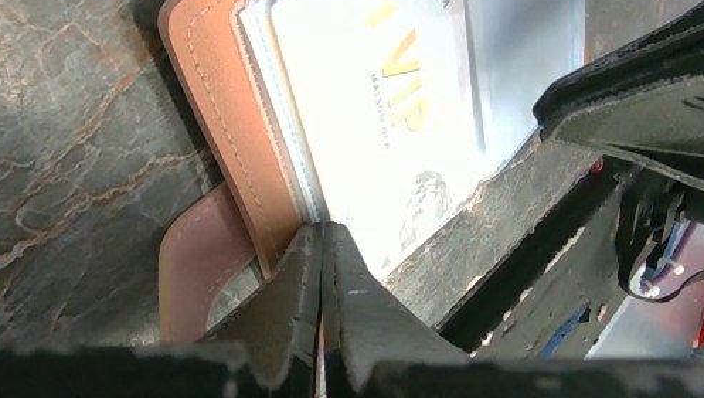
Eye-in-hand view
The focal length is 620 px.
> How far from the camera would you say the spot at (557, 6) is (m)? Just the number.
0.200
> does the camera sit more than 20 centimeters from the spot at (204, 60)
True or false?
False.
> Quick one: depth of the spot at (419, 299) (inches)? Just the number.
8.3
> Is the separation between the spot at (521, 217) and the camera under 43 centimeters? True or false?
True.
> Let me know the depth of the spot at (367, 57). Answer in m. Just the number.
0.136
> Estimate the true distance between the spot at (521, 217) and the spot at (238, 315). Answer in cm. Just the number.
18.7
